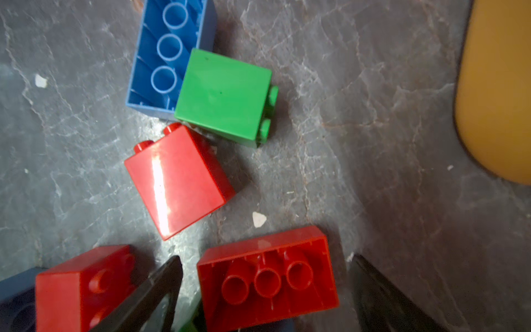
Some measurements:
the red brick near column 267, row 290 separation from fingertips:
0.4 inches.
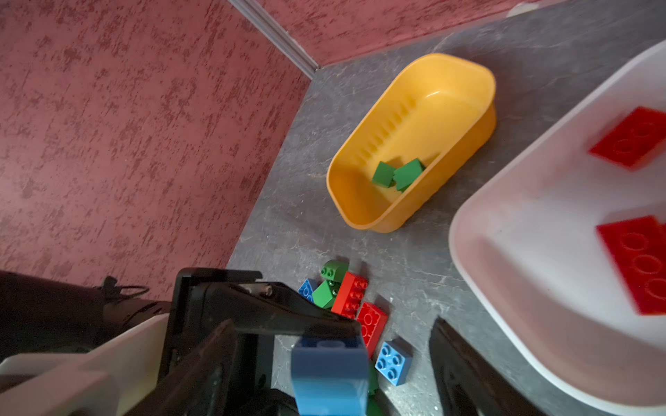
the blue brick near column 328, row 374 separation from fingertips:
0.5 inches.
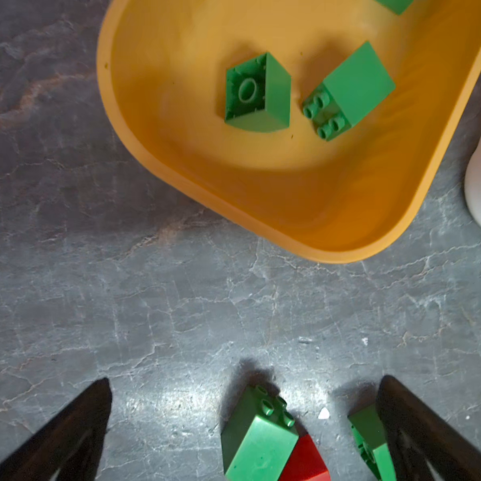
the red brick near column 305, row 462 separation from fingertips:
5.0 inches.
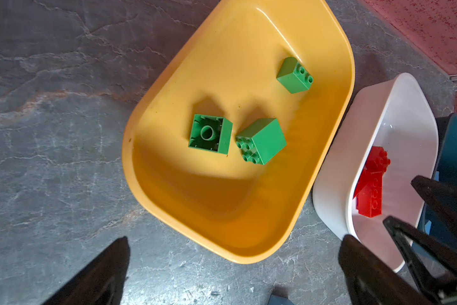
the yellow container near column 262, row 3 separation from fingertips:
9.5 inches.
